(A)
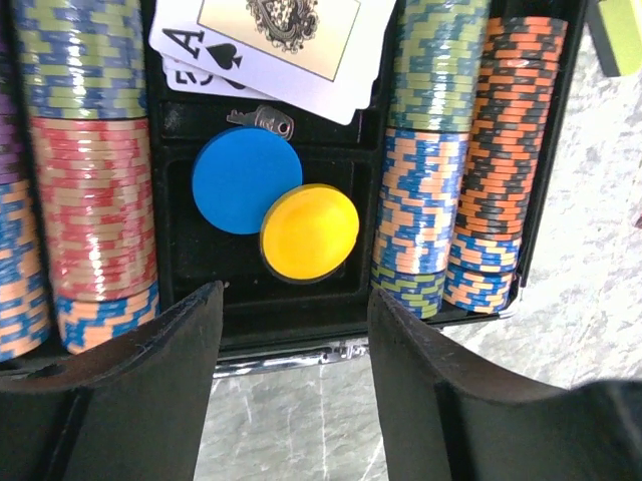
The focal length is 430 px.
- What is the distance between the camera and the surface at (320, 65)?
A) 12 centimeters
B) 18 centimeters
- B)
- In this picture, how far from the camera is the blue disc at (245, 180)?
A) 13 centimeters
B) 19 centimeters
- B)
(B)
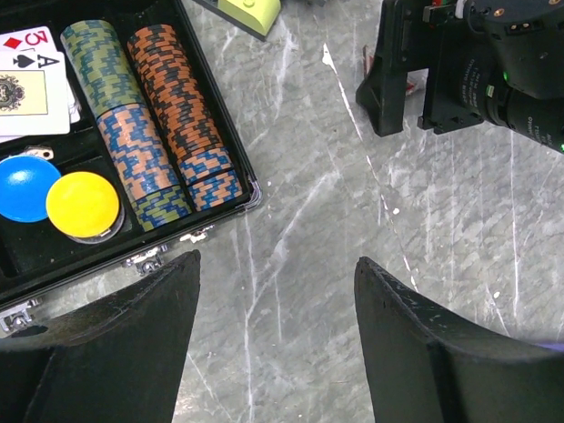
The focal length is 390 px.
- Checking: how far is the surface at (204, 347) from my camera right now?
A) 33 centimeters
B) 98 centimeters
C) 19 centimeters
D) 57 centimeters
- A)
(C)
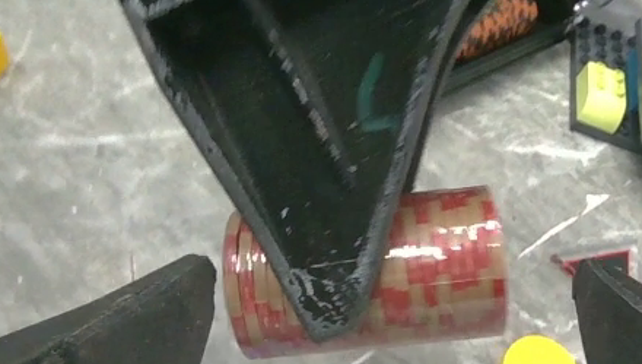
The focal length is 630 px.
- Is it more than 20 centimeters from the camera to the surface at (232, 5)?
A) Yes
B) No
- B)
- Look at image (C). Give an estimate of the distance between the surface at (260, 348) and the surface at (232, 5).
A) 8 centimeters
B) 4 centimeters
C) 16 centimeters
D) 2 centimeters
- A)
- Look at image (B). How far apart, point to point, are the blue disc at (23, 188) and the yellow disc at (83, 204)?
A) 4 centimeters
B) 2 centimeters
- A)
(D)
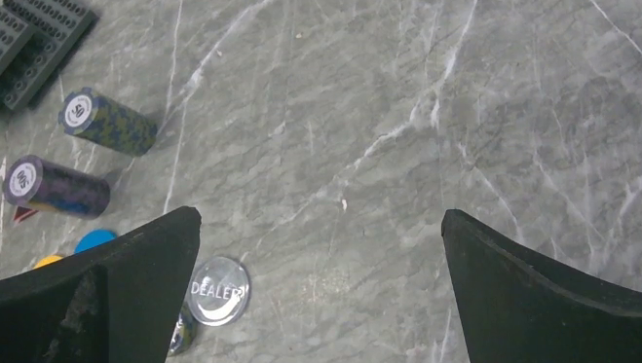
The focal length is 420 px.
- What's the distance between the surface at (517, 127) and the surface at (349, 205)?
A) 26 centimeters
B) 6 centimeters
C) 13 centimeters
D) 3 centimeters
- C)
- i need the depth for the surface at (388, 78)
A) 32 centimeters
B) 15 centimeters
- A)
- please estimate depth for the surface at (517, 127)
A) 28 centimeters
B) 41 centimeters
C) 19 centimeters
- A)
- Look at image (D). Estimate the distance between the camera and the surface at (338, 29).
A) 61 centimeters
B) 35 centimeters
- B)
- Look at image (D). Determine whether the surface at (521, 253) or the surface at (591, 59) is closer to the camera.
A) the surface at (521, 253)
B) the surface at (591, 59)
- A)
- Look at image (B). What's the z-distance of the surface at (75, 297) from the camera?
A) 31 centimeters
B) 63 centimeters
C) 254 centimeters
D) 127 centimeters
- A)
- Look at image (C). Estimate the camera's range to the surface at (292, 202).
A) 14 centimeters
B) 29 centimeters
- A)
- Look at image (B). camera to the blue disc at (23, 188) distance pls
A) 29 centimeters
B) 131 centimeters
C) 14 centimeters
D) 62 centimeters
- A)
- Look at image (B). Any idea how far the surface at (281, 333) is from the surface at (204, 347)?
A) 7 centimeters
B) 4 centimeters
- A)
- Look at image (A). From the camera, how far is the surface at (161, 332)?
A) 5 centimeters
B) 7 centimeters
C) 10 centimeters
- C)
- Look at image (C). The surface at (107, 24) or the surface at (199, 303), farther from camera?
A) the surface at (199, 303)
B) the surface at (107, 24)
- B)
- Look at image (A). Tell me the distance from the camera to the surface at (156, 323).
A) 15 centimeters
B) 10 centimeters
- B)
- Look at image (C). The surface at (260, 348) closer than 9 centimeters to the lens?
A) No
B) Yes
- A)
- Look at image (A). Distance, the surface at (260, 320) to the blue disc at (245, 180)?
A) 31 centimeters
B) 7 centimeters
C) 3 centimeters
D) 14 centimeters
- B)
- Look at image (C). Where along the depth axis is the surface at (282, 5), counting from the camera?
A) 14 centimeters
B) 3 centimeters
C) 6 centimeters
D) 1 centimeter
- A)
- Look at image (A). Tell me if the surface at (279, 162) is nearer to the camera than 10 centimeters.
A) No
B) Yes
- A)
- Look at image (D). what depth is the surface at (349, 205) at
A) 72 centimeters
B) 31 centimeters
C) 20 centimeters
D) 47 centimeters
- B)
